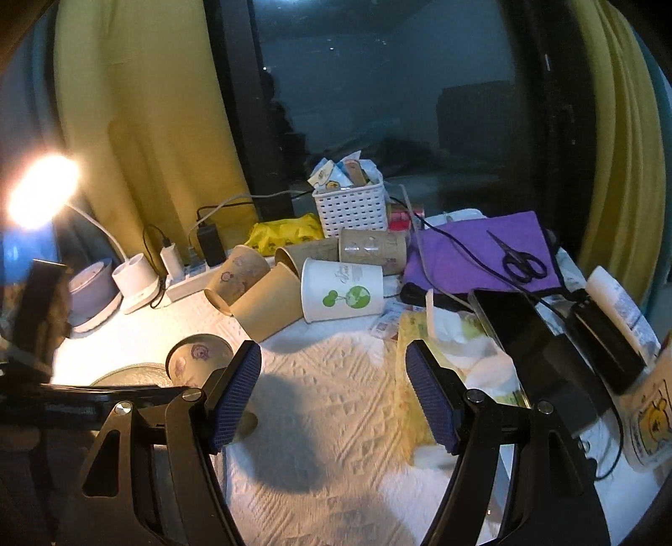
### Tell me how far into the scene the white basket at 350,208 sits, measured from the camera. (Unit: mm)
about 356 millimeters

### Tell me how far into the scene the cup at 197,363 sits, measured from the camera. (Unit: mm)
about 182 millimeters

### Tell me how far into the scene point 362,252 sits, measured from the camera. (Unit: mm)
about 310 millimeters

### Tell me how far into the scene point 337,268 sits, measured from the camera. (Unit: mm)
about 271 millimeters

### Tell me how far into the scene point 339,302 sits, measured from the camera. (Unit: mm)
about 262 millimeters

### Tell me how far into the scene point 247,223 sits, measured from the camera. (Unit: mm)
about 459 millimeters

